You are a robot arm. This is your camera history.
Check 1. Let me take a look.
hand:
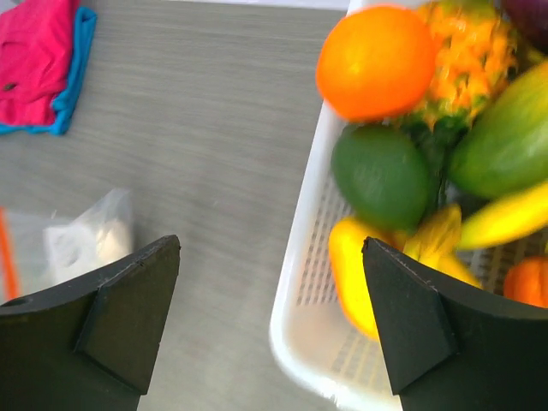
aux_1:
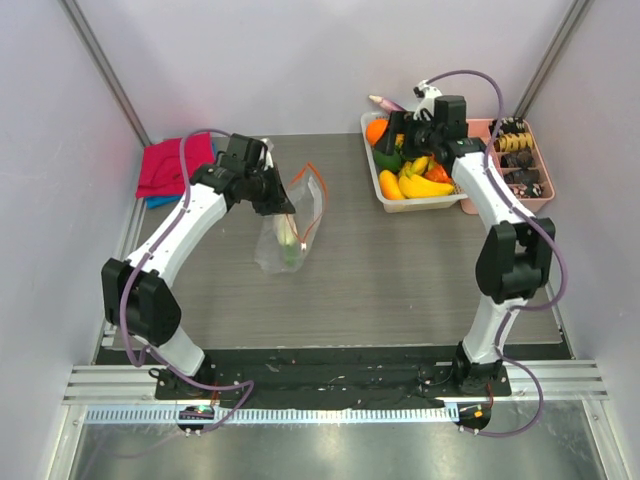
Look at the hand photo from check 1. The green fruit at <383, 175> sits 22 cm from the camera.
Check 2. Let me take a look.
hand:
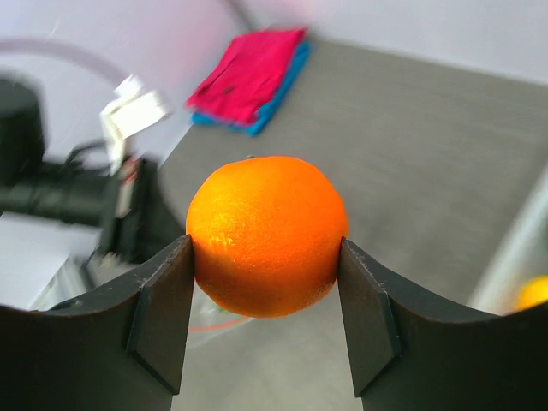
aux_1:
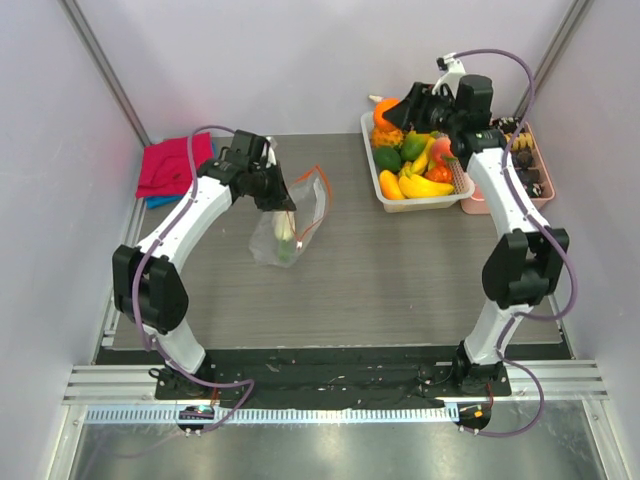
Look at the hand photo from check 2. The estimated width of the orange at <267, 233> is 6 cm.
